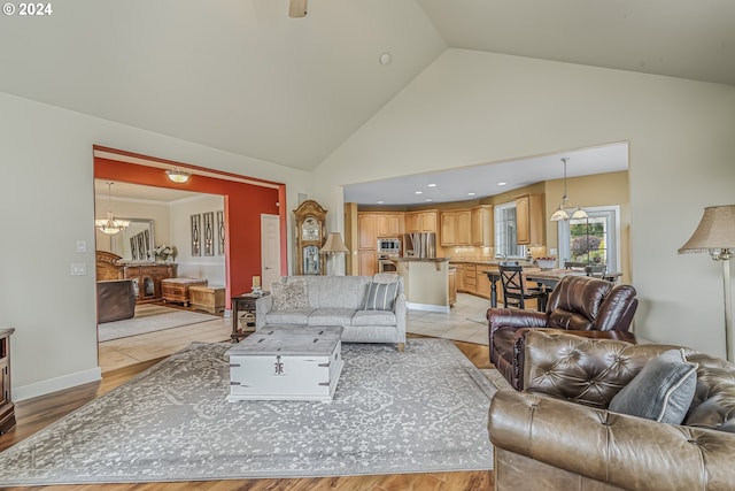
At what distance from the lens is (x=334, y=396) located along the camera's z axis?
2730mm

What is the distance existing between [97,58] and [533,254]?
7583mm

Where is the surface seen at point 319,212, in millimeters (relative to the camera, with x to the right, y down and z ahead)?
(-861, -602, 5820)

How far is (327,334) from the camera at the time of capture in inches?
120

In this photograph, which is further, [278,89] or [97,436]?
[278,89]

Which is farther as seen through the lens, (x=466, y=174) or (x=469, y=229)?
(x=469, y=229)

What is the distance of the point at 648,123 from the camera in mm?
3193

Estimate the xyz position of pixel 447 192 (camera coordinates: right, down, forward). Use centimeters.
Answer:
(197, -131, 797)

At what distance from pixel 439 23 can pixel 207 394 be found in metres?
4.71

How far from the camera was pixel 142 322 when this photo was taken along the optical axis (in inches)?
229

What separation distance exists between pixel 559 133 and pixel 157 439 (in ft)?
15.4

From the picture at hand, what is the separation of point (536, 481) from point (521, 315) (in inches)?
88.3

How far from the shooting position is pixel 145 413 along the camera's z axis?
8.22ft

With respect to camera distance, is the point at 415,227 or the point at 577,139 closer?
the point at 577,139

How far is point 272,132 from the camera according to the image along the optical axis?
4.77m

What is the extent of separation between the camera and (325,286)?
176 inches

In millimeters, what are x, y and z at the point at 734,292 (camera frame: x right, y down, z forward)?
(3313, 425, 2910)

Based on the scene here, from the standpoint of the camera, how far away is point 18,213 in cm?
287

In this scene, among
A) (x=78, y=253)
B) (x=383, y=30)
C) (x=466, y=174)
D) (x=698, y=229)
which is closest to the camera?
(x=698, y=229)

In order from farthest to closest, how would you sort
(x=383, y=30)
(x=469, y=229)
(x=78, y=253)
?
(x=469, y=229)
(x=383, y=30)
(x=78, y=253)

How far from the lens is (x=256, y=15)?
3109mm

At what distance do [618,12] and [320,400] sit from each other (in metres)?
3.77

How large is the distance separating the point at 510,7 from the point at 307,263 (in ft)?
14.8
